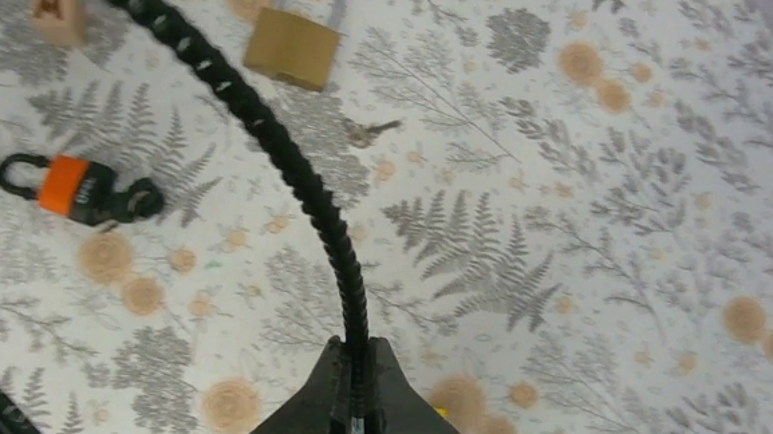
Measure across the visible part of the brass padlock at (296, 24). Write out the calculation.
Real size ≈ 6.4 cm
Endpoints: (260, 13), (338, 37)
Apparent size = sqrt((338 - 260)^2 + (37 - 13)^2) = 82 px
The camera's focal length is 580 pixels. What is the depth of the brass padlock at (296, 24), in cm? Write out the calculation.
Depth = focal length * real size / apparent size = 580 * 6.4 / 82 = 45.3 cm
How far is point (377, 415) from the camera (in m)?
0.091
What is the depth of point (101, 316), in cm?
42.7
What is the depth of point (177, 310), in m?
0.434
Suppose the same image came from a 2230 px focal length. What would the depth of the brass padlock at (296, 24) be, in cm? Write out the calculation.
Depth = focal length * real size / apparent size = 2230 * 6.4 / 82 = 174.0 cm
